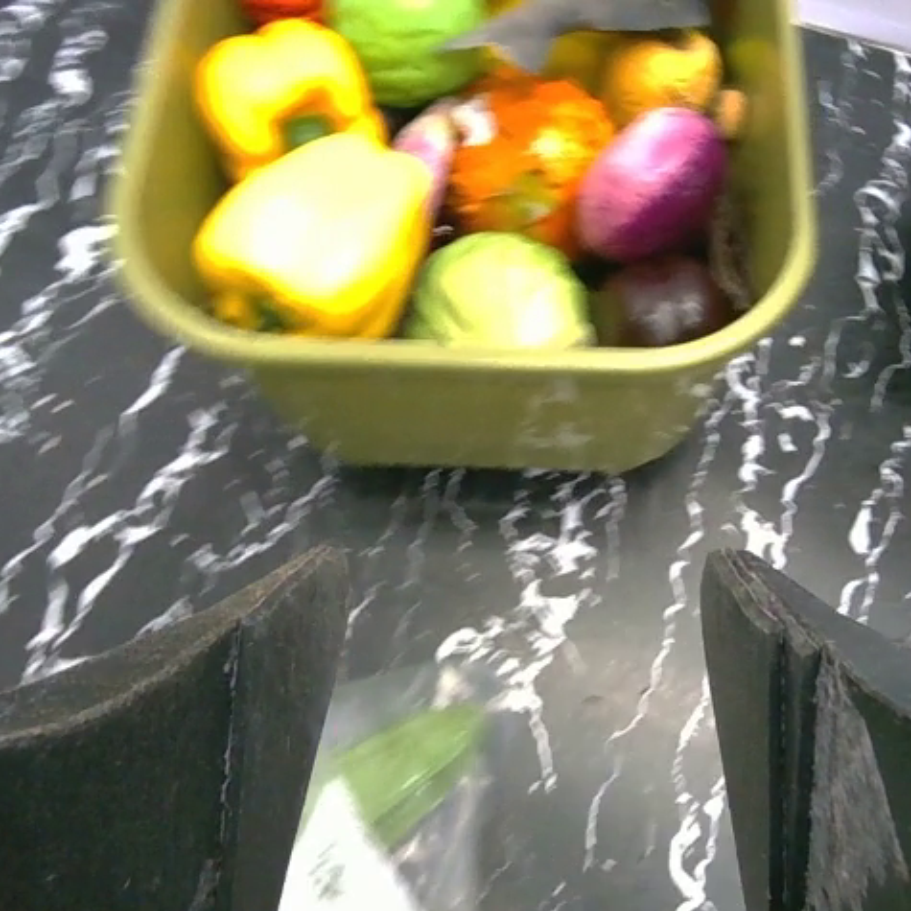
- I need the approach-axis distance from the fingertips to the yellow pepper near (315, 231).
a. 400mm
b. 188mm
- b
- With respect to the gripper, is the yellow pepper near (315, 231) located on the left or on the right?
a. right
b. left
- b
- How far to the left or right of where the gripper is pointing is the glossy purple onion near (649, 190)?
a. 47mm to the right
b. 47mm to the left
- a
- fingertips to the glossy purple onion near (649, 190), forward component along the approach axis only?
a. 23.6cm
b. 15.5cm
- a
